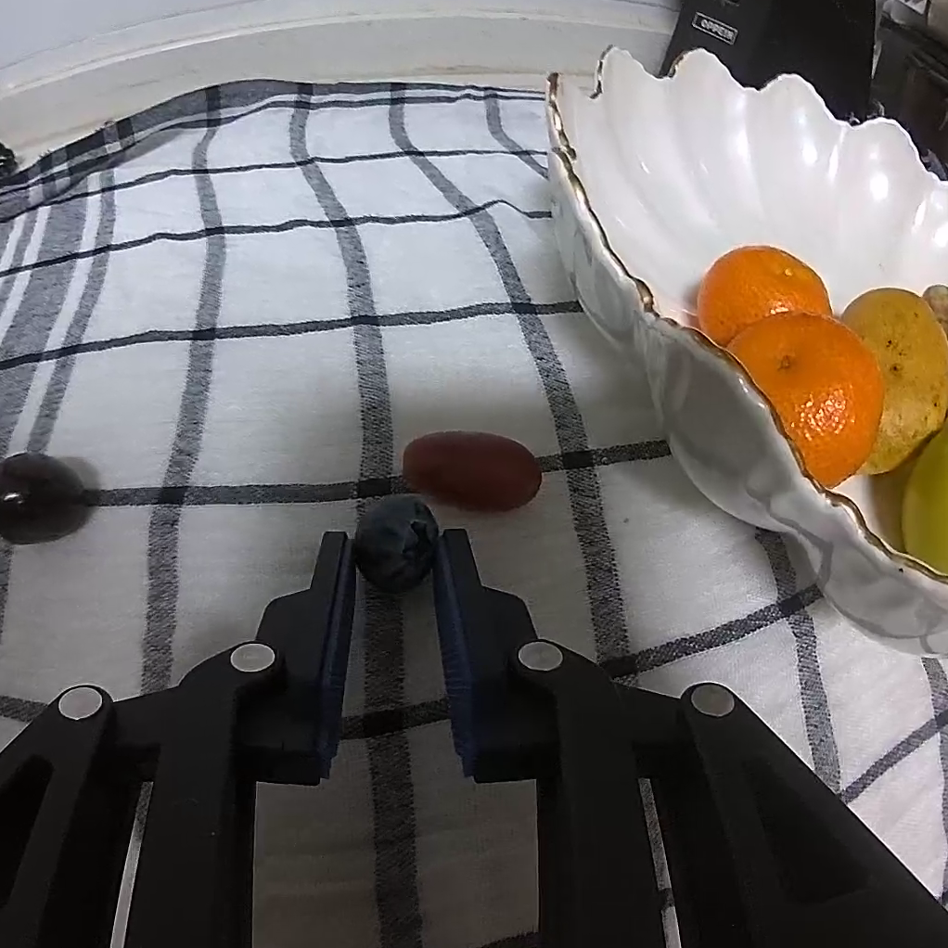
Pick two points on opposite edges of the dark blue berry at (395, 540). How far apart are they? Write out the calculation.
Physical size ≈ 2.3 cm
Edges: (382, 591), (408, 494)
Size in pixels = √((408 - 382)² + (591 - 494)²) = 100 px
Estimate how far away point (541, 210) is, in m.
0.232
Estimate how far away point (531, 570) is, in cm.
13.2
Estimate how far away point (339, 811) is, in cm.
9.6
